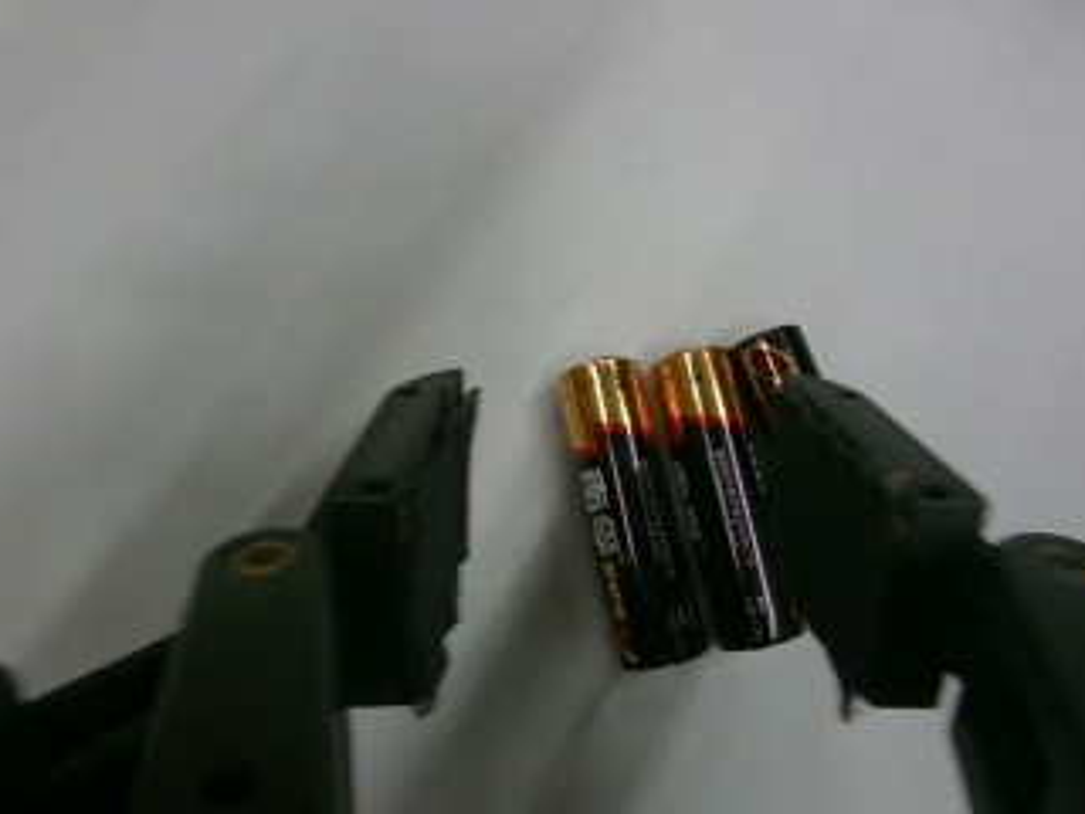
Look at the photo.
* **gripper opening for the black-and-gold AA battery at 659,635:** 0.5 inches
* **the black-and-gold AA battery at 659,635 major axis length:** 1.9 inches
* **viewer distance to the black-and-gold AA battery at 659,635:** 4.4 inches
